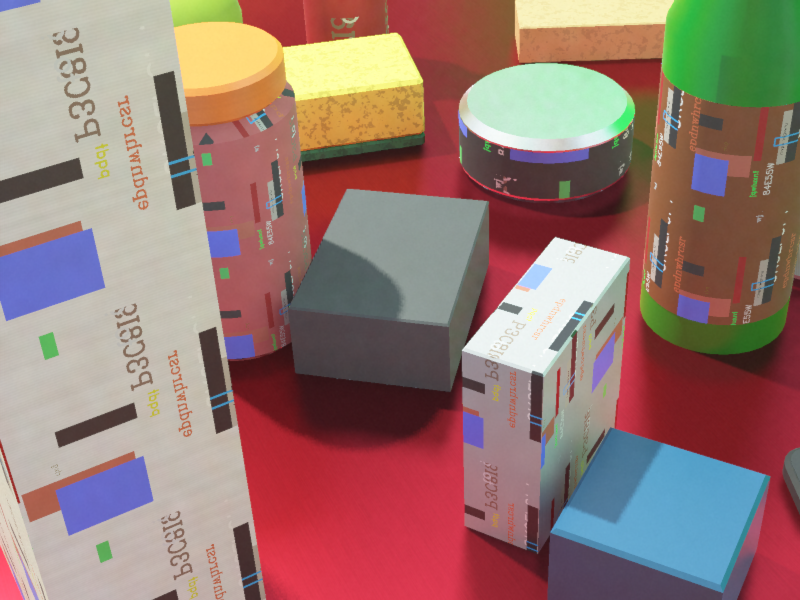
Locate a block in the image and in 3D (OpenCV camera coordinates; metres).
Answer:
[656, 525], at (0.078, 0.069, 0.385)

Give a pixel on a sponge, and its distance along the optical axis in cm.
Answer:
(355, 96), 62.3 cm

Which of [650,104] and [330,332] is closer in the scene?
[330,332]

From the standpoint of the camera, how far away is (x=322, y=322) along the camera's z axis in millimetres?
487

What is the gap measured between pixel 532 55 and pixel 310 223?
0.20m

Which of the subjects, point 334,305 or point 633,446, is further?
point 334,305

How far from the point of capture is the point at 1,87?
218mm

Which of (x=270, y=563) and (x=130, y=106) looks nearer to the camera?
(x=130, y=106)

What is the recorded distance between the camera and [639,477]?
1.318ft

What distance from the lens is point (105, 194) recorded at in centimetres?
24.0

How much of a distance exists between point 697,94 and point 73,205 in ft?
0.89

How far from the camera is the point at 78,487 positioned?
27.3cm

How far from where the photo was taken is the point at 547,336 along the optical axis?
0.39 m

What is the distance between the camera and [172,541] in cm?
29.6

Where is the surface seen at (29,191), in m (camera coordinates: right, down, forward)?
(-0.068, -0.020, 0.231)

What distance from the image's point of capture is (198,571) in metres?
0.31

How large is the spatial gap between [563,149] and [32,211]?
0.38 meters

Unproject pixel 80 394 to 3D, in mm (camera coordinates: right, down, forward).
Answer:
(-66, 20, 261)

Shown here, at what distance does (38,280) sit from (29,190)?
20 mm
